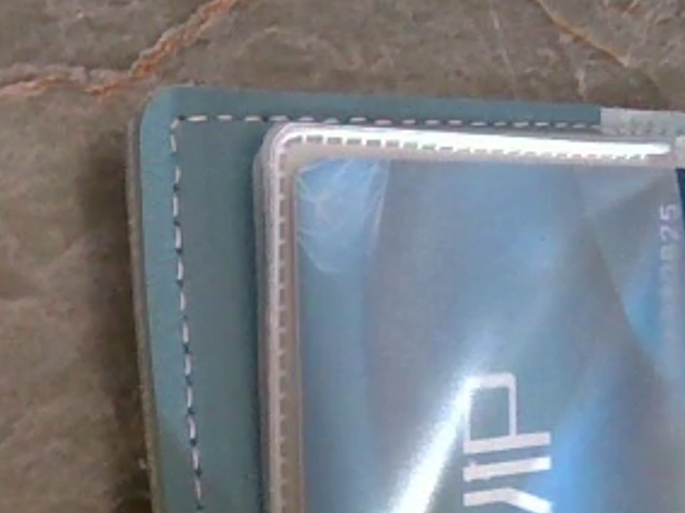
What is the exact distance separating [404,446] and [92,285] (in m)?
0.035

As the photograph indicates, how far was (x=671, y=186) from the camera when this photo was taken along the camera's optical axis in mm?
113

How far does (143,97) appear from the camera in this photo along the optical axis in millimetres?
97

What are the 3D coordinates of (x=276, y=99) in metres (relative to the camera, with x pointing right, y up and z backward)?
(-0.007, 0.015, -0.094)

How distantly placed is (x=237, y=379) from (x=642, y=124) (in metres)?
0.060

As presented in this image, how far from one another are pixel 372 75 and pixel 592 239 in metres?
0.031

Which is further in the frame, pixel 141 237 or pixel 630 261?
pixel 630 261

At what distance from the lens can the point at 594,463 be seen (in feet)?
0.347

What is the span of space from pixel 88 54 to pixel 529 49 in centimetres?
5.7

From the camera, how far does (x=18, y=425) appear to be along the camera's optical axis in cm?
8.6

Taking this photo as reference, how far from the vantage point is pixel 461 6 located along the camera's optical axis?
0.393 feet

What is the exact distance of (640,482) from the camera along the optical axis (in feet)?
0.357

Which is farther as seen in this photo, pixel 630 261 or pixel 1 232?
pixel 630 261

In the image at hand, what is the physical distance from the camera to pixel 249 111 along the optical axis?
93mm

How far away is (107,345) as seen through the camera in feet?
0.300

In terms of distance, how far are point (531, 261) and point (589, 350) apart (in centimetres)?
1.2

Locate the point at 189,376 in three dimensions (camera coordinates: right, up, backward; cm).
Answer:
(-1.4, -1.1, -8.6)

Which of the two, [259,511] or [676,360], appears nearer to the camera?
[259,511]

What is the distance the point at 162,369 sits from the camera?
8.6 cm

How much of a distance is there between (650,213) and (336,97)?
0.039 meters

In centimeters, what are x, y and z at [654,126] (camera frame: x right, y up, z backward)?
(3.7, 1.5, -11.8)
